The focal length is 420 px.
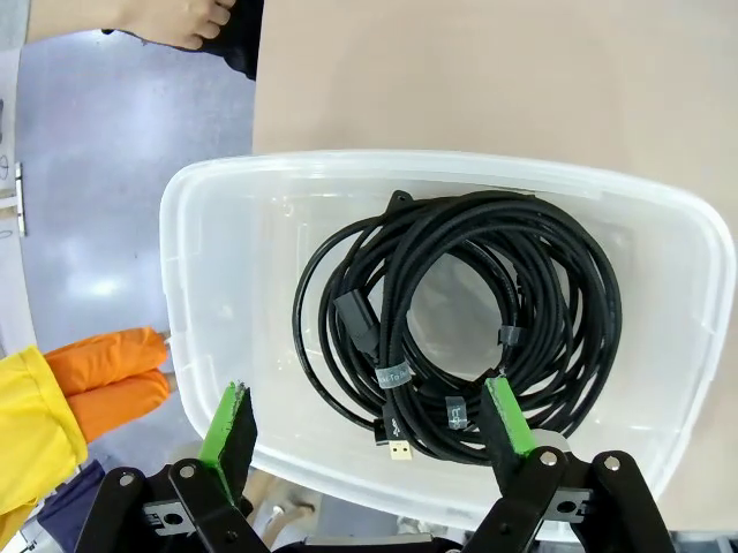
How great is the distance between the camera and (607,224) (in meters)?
0.258

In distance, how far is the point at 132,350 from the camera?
1.211 meters

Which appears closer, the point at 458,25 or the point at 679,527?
the point at 458,25

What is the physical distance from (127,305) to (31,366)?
1098mm

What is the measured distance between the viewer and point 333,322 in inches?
9.78

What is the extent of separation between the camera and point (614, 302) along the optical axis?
0.701 ft

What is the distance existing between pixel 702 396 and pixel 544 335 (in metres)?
0.101

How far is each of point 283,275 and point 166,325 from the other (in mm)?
1681

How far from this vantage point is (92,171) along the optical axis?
5.671 feet

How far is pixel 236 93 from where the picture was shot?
1.353 meters

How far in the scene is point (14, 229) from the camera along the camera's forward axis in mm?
2250

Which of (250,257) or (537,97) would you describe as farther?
(250,257)

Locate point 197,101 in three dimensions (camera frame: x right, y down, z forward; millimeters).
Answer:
(-654, -703, 1410)

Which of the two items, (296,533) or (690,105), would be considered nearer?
(690,105)

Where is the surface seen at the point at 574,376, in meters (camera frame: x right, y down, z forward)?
(0.131, 0.058, 0.240)

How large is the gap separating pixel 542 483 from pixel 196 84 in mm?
1693

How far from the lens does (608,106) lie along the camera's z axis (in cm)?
24.0
